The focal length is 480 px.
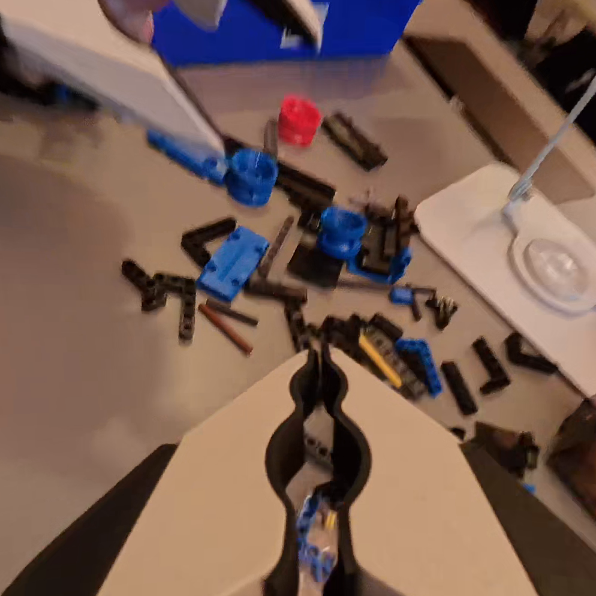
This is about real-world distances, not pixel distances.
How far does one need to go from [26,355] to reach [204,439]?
18.2 centimetres

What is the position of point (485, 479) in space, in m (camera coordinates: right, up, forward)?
(0.034, -0.033, 0.080)

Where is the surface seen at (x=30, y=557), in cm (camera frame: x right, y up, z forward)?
(-10.8, -10.7, 18.1)

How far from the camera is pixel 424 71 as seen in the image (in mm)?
561

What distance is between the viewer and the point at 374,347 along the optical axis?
29.7 cm

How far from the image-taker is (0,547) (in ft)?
0.594

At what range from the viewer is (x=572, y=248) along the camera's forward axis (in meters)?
0.441

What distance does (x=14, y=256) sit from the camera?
26.9cm

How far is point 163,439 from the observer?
9.01 inches

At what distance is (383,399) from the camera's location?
0.105 meters

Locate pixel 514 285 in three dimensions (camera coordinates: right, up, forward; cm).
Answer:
(17.1, 0.4, 38.4)

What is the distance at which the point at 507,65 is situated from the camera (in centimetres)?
64.7

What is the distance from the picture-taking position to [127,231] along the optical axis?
0.304m
